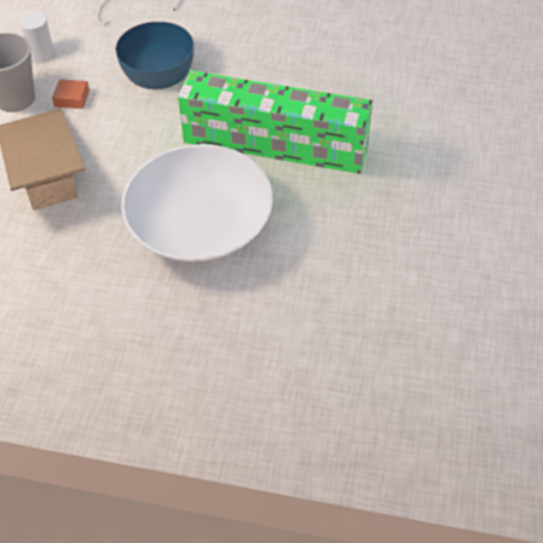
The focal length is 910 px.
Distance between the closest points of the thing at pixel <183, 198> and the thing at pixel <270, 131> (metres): 0.03
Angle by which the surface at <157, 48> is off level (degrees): 1
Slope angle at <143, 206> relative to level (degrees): 40
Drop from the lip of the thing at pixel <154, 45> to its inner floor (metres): 0.03
